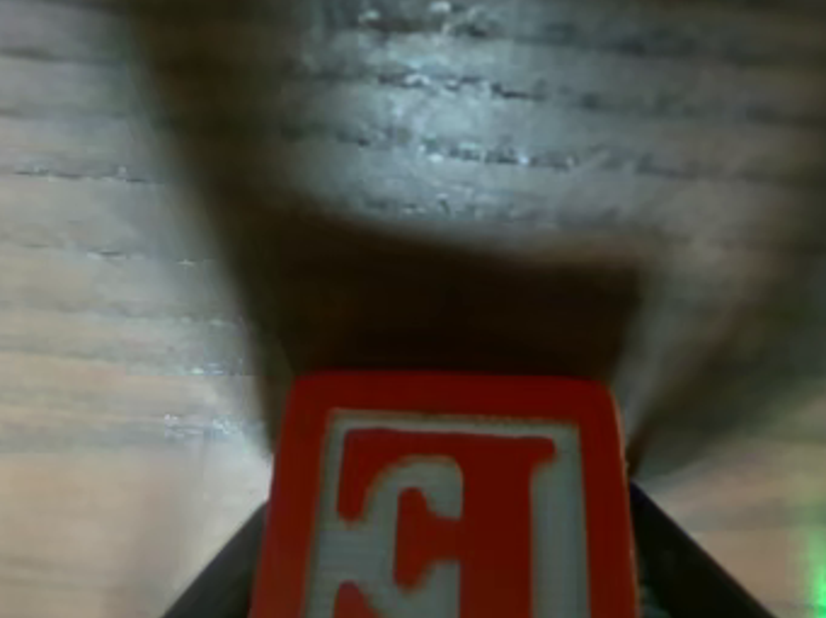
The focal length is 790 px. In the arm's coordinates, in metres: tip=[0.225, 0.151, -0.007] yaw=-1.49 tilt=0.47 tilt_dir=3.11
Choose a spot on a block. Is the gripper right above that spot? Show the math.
Block: at (442, 558)
Where the gripper would land: (431, 489)
Error right in the image: about 0.002 m
Error up in the image: about 0.031 m, ignoring height (the point only appears below the landing spot because of the viewpoint)
Image right, in the arm's axes = (cos(yaw), sin(yaw)) = (cos(-1.49), sin(-1.49)) = (0.081, -0.997)
Image up, in the arm's axes = (-sin(yaw), cos(yaw)) = (0.997, 0.081)
Move = error right * image right + error up * image up = 0.002 * (0.081, -0.997) + 0.031 * (0.997, 0.081) = (0.031, 0.001) m
New position = tip + move = (0.225, 0.151) + (0.031, 0.001) = (0.256, 0.152) m
Distance to move = sqrt(0.031^2 + 0.001^2) = 0.031 m
Lined up (within 0.02 m)? 0.031 >= 0.02, so no
